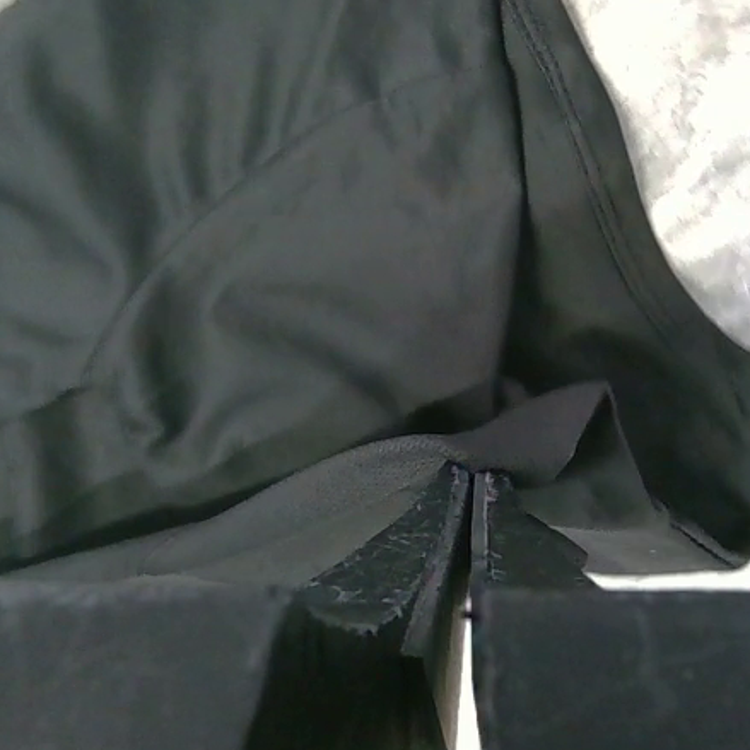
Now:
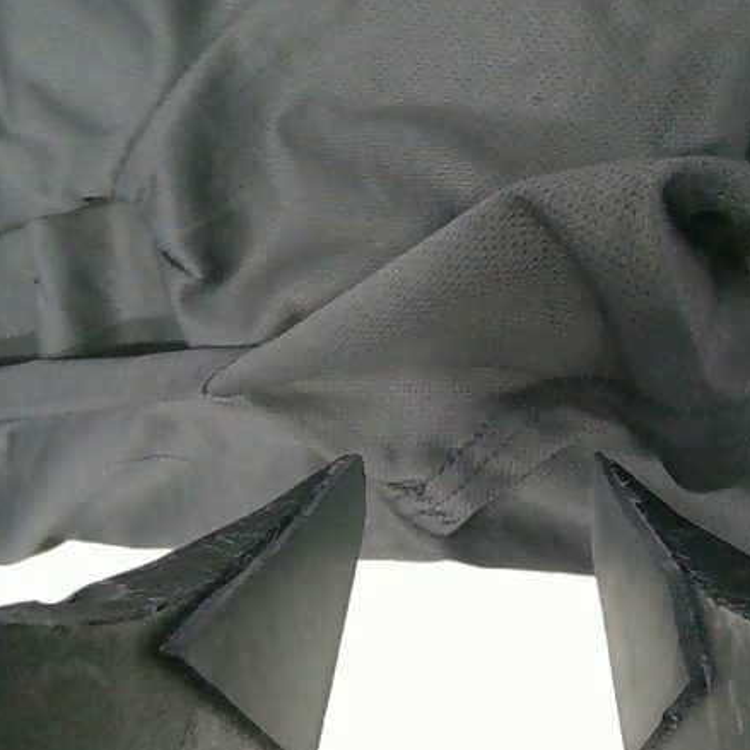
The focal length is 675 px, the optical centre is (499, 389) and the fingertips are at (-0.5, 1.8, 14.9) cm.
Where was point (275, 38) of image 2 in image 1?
[202, 258]
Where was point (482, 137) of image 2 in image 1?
[347, 302]
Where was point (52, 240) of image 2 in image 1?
[27, 433]
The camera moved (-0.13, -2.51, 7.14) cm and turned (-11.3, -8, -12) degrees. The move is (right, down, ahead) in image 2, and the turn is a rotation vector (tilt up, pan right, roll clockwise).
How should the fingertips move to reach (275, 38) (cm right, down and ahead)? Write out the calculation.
Same point in image 1: (202, 258)
Lens distortion: small
Corrected for the turn = (202, 258) rotated by (11.3, 8, 12) degrees = (340, 71)
Disparity in x = 340 - 275 = 65 px
Pixels from centre = 340 - 499 = -159 px
Depth = (focal length * move right - pixels from centre * move ahead) / disparity = (675 * (-0.13) - (-159) * 7.14) / 65 = (-87.75 - (-1135.26)) / 65 = 1047.51 / 65 = 16.1 cm
Right of the camera = (x - centre x) * depth / focal length = (275 - 499) * 16.1 / 675 = -5.3 cm
Down from the camera = (y - centre y) * depth / focal length = (38 - 389) * 16.1 / 675 = -8.4 cm
Offset = (right, down, depth) - fingertips = (-5.3, -8.4, 16.1) - (-0.5, 1.8, 14.9) = (-4.8, -10.2, 1.2) cm
Between the fingers? no
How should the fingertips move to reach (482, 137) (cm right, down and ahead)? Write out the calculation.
Same point in image 1: (347, 302)
Lens distortion: small
Corrected for the turn = (347, 302) rotated by (11.3, 8, 12) degrees = (474, 144)
Disparity in x = 474 - 482 = -8 px, too small to triangulate
Depth by eye: about 15.6 cm
Right of the camera = (x - centre x) * depth / focal length = (482 - 499) * 15.6 / 675 = -0.4 cm
Down from the camera = (y - centre y) * depth / focal length = (137 - 389) * 15.6 / 675 = -5.8 cm
Offset = (right, down, depth) - fingertips = (-0.4, -5.8, 15.6) - (-0.5, 1.8, 14.9) = (0.1, -7.6, 0.7) cm
Between the fingers? no
